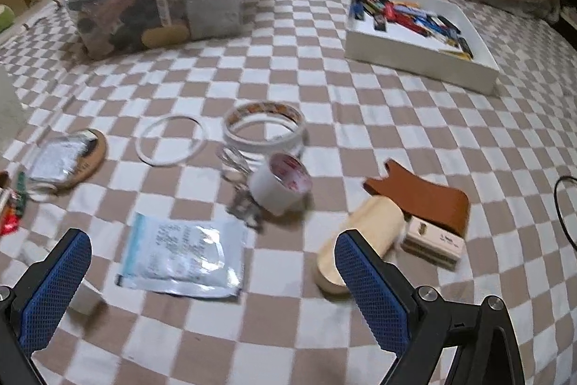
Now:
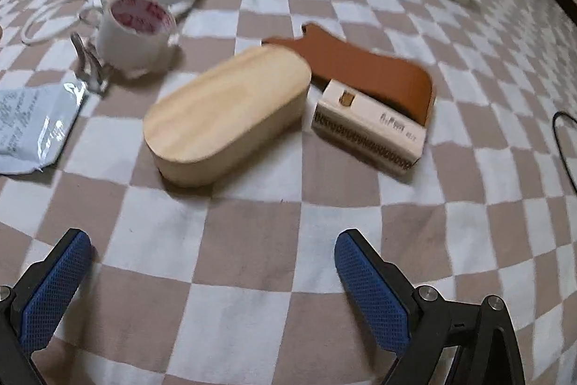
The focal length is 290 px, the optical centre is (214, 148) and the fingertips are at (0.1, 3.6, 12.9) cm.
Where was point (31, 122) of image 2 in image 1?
[206, 254]
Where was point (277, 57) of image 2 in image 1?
[383, 206]
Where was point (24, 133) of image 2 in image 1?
[203, 264]
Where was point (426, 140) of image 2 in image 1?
[463, 242]
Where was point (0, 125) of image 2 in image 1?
[169, 255]
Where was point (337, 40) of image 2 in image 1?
[410, 175]
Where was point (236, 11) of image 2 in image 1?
[336, 148]
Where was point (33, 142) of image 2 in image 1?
[218, 273]
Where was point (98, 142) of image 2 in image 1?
[268, 268]
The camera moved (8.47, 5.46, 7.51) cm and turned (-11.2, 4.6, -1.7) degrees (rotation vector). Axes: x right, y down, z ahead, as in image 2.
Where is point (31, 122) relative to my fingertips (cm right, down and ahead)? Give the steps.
Same point in image 1: (206, 254)
Lens distortion: too large to triangulate
Depth by eye: about 14.8 cm
Right of the camera: about -11.0 cm
Down from the camera: about -1.6 cm
Offset = (right, down, depth) - fingertips = (-11.0, -1.6, 14.8) - (0.1, 3.6, 12.9) = (-11.1, -5.2, 1.9) cm
Between the fingers? no
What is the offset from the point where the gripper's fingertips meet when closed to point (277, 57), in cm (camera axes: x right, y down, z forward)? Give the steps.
Same point in image 1: (383, 206)
Lens distortion: too large to triangulate
Depth by eye: about 13.7 cm
Right of the camera: about 3.2 cm
Down from the camera: about -4.5 cm
Offset = (right, down, depth) - fingertips = (3.2, -4.5, 13.7) - (0.1, 3.6, 12.9) = (3.1, -8.1, 0.8) cm
Between the fingers? no
